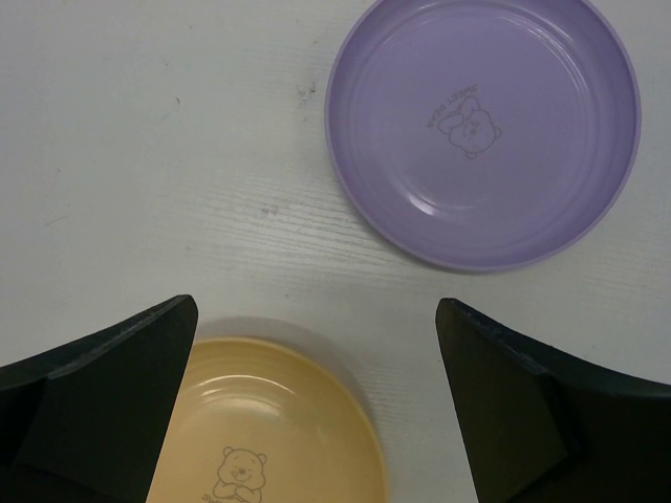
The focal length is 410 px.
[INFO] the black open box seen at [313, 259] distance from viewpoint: not visible
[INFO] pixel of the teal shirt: teal shirt not found
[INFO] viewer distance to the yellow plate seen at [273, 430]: 27 cm
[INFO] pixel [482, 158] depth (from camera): 28 cm
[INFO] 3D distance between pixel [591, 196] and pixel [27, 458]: 31 cm
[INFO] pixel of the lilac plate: [482, 126]
